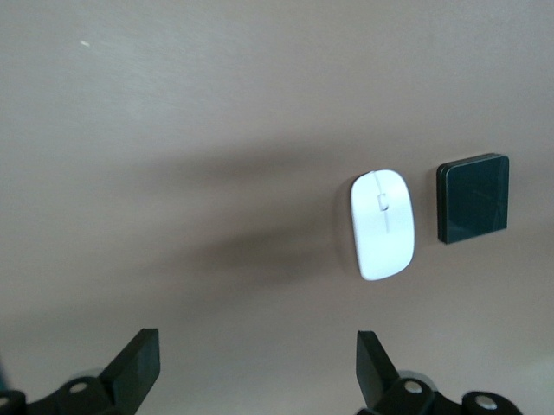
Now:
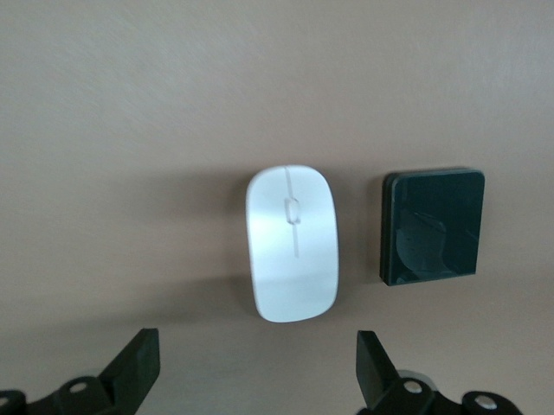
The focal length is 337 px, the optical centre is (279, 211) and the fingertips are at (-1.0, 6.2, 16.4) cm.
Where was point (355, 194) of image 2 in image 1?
[418, 182]
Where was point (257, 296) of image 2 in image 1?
[361, 262]
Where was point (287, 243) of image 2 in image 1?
[381, 224]
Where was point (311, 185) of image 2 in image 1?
[392, 182]
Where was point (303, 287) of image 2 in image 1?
[392, 252]
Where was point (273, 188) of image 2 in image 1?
[368, 188]
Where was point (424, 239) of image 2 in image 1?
[469, 208]
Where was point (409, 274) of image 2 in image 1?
[459, 234]
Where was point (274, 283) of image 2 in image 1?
[373, 251]
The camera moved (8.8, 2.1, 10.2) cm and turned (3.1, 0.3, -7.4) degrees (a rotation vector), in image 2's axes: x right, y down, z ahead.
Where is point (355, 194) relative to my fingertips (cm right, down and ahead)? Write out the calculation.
Same point in image 1: (418, 182)
Lens distortion: small
Corrected for the turn = (418, 182) rotated by (-3.1, -0.3, 7.4) degrees = (417, 218)
Parallax in x = 417 - 355 = 62 px
Pixels from centre = 417 - 279 = 138 px
Depth = (focal length * move right - pixels from centre * move ahead) / parallax = (337 * 8.8 - 138 * 10.2) / 62 = (2965.6 - 1407.6) / 62 = 1558 / 62 = 25.1 cm
Right of the camera = (x - centre x) * depth / focal length = (355 - 279) * 25.1 / 337 = 5.7 cm
Down from the camera = (y - centre y) * depth / focal length = (194 - 211) * 25.1 / 337 = -1.3 cm
Offset = (right, down, depth) - fingertips = (5.7, -1.3, 25.1) - (-1.0, 6.2, 16.4) = (6.7, -7.5, 8.7) cm
Would the fingertips close on that exact spot? no
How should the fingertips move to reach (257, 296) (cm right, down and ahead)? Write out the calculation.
Same point in image 1: (361, 262)
Lens distortion: small
Corrected for the turn = (361, 262) rotated by (-3.1, -0.3, 7.4) degrees = (351, 291)
Parallax in x = 351 - 257 = 94 px
Pixels from centre = 351 - 279 = 72 px
Depth = (focal length * move right - pixels from centre * move ahead) / parallax = (337 * 8.8 - 72 * 10.2) / 94 = (2965.6 - 734.4) / 94 = 2231.2 / 94 = 23.7 cm
Right of the camera = (x - centre x) * depth / focal length = (257 - 279) * 23.7 / 337 = -1.5 cm
Down from the camera = (y - centre y) * depth / focal length = (296 - 211) * 23.7 / 337 = 6.0 cm
Offset = (right, down, depth) - fingertips = (-1.5, 6.0, 23.7) - (-1.0, 6.2, 16.4) = (-0.5, -0.2, 7.3) cm
Would the fingertips close on that exact spot? no
